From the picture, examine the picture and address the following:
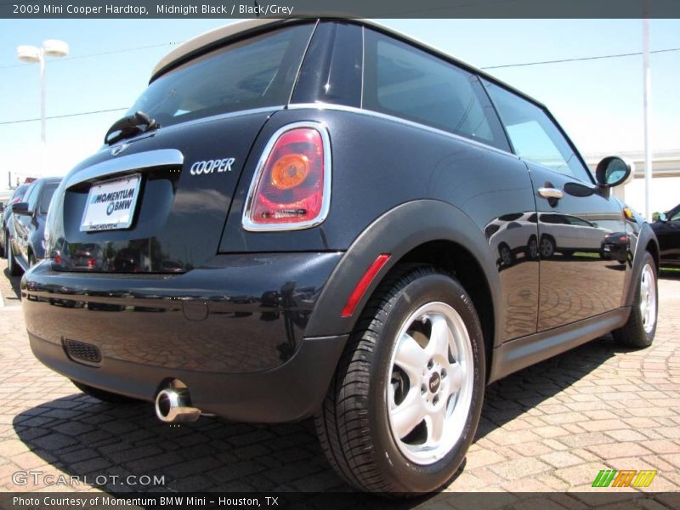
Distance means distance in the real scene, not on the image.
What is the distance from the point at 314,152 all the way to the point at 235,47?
2.82 feet

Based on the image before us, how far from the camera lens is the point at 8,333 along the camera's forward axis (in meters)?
5.19

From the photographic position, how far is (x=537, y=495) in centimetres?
190

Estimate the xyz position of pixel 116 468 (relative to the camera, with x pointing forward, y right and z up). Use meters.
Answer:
(2.18, -0.88, -0.84)

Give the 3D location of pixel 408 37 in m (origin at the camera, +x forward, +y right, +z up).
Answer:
(2.33, 0.29, 0.91)

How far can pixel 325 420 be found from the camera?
166 cm

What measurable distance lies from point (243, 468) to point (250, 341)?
87 cm

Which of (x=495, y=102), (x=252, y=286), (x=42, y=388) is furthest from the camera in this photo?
(x=42, y=388)

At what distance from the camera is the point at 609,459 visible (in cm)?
220

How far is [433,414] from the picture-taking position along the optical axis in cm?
193

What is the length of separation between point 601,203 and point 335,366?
2625mm

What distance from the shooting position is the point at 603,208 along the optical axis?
3.48m

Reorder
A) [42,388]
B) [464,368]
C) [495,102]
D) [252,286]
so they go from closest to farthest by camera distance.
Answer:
[252,286] < [464,368] < [495,102] < [42,388]

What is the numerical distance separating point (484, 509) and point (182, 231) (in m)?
1.34

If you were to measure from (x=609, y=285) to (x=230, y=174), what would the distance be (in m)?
2.59

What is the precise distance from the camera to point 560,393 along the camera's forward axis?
10.2ft

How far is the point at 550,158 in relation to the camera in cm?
330

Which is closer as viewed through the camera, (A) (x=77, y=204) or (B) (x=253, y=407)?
(B) (x=253, y=407)

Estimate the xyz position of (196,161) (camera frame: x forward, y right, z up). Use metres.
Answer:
(1.83, -0.47, 0.31)

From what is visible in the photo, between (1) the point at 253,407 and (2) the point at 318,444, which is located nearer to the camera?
(1) the point at 253,407

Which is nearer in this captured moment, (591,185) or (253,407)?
(253,407)

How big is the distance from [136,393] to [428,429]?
3.28 feet

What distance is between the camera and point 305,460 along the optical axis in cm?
224
